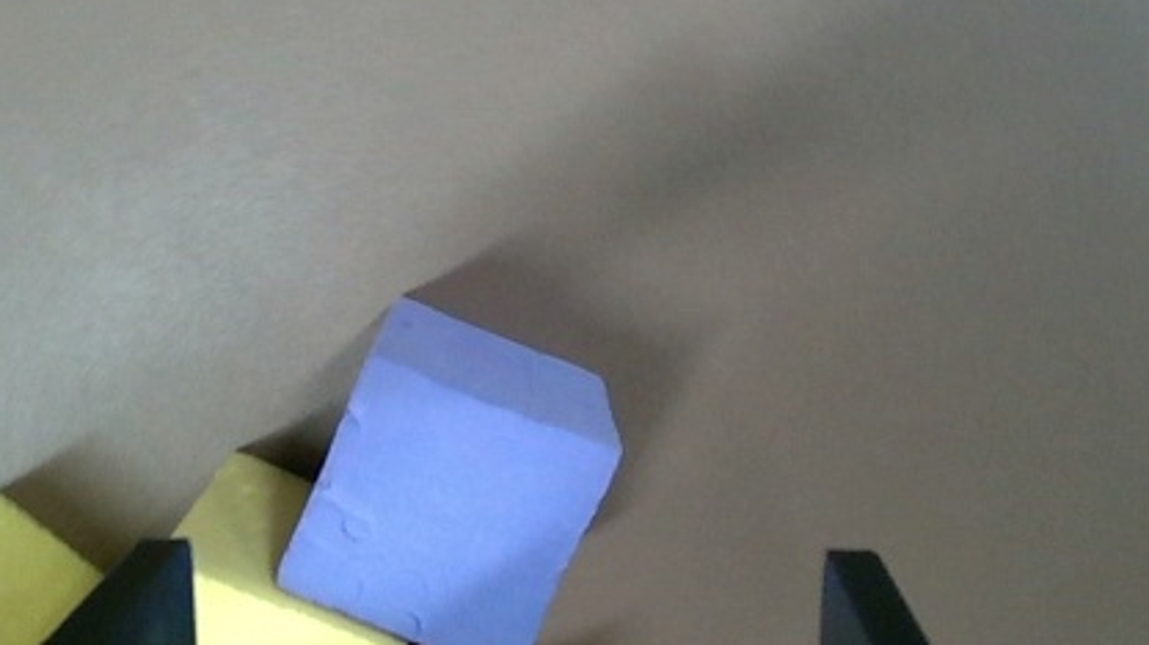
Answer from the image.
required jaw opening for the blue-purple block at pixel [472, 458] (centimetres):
6
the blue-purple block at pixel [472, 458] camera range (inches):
9
